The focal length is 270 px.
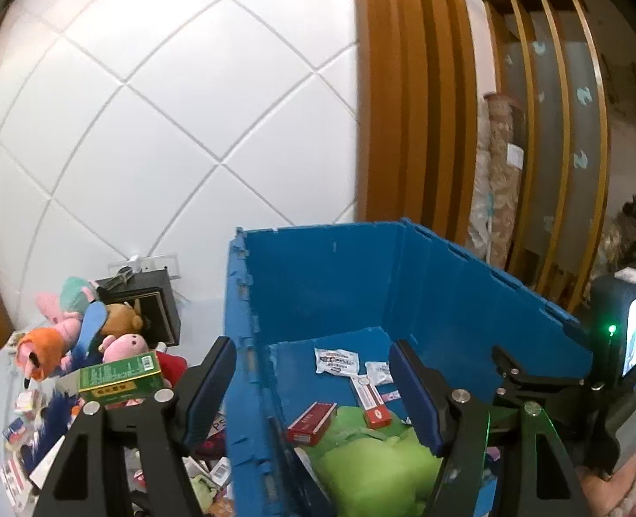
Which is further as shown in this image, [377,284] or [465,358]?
[377,284]

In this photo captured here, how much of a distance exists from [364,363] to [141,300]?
553mm

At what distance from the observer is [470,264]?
42.1cm

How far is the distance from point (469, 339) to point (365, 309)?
0.318 m

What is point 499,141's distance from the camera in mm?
891

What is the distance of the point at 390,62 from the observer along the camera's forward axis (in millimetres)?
667

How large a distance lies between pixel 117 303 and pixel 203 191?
0.414 metres

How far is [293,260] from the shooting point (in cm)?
59.7

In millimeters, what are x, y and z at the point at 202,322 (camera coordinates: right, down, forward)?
(-340, 187, 727)

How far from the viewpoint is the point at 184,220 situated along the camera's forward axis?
73.9 cm

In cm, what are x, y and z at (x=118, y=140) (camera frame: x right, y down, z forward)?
(-57.6, -35.6, 57.0)

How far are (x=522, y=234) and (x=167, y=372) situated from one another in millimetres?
1543

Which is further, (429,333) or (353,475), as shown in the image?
(429,333)

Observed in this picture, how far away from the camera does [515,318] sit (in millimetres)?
320

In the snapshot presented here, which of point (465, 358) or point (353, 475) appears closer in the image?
point (353, 475)

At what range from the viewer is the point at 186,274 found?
79.8cm

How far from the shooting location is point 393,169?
31.77 inches

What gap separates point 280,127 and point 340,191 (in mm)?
295

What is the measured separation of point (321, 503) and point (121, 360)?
0.394 metres

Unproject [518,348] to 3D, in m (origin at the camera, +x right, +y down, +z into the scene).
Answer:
(0.305, 0.130, 0.306)

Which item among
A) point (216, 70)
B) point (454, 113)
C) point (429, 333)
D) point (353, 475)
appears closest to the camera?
point (353, 475)

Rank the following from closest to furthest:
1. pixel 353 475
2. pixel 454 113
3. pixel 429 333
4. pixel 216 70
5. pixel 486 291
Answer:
pixel 353 475 < pixel 486 291 < pixel 429 333 < pixel 216 70 < pixel 454 113

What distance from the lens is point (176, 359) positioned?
479 millimetres
